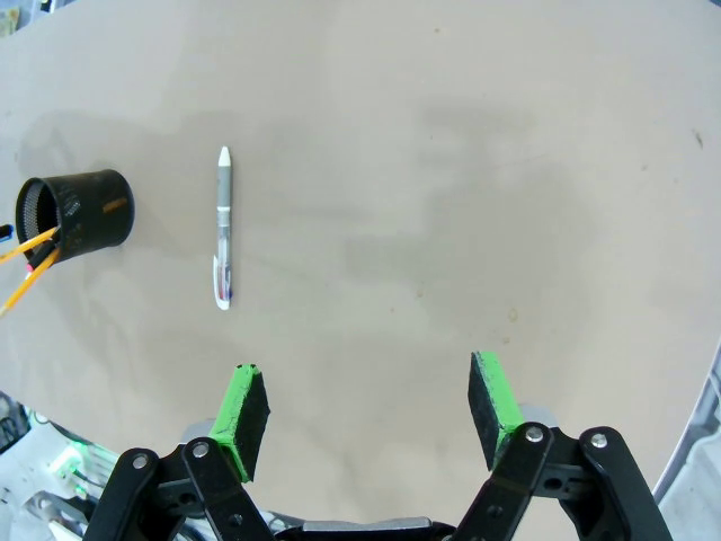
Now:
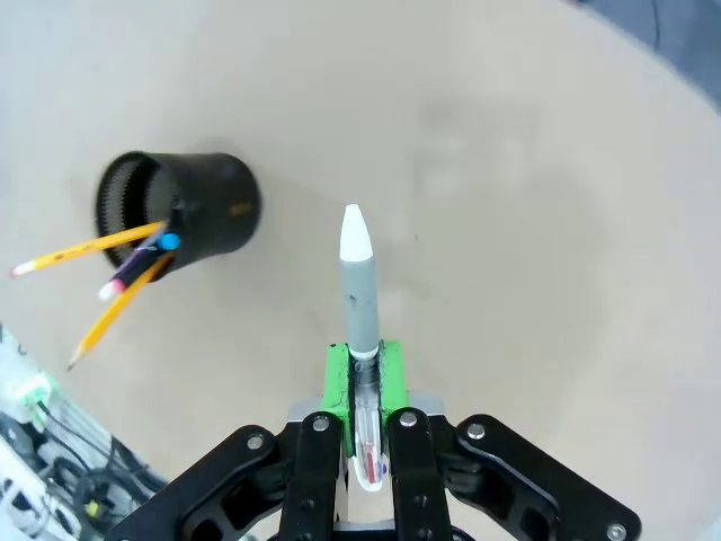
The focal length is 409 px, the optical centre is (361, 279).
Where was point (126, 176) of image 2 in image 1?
[35, 209]
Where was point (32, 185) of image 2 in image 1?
[2, 268]
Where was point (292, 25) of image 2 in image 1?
[116, 69]
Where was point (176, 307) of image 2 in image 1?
[112, 308]
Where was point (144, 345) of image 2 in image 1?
[105, 353]
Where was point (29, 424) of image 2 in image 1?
[75, 498]
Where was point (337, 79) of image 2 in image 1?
[151, 88]
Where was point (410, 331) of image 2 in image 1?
[263, 244]
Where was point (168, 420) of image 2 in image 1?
[142, 415]
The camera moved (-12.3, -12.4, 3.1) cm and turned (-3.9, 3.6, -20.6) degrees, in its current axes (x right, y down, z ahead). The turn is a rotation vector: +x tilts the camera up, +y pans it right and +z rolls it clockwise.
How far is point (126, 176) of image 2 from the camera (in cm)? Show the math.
Match in image 1: (35, 209)
Lens distortion: too large to triangulate
Estimated depth ≈ 23.6 cm
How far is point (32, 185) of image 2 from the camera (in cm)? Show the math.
Match in image 1: (2, 268)
Lens distortion: too large to triangulate
Estimated depth ≈ 36.3 cm
